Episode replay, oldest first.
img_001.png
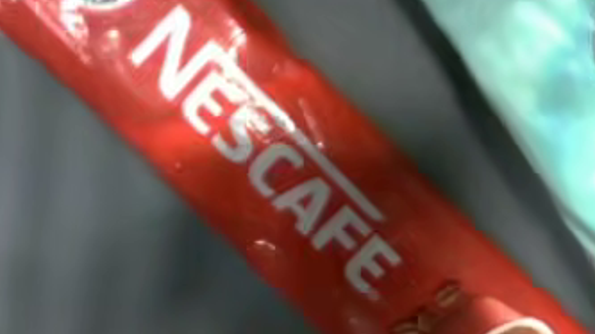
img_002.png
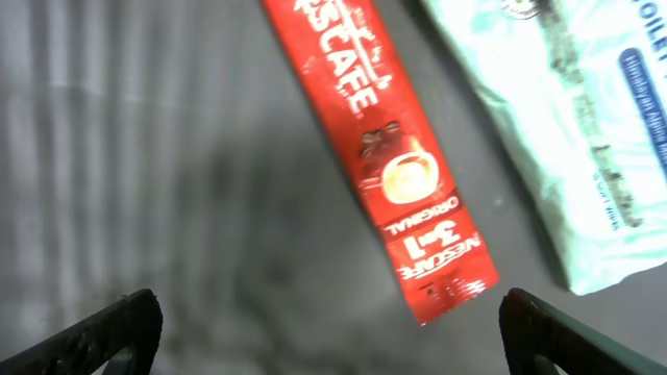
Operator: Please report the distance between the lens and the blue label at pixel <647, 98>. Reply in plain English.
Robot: The blue label at pixel <647, 98> is at a depth of 3 inches.
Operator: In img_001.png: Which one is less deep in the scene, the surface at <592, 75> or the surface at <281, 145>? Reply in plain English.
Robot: Of the surface at <592, 75> and the surface at <281, 145>, the lower depth value goes to the surface at <592, 75>.
